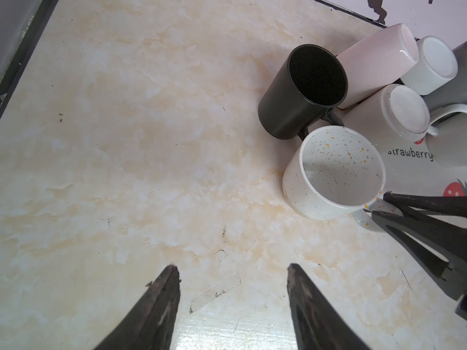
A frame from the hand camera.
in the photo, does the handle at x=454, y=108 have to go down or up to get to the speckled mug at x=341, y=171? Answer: Down.
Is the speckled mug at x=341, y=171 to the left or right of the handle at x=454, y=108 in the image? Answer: Left.
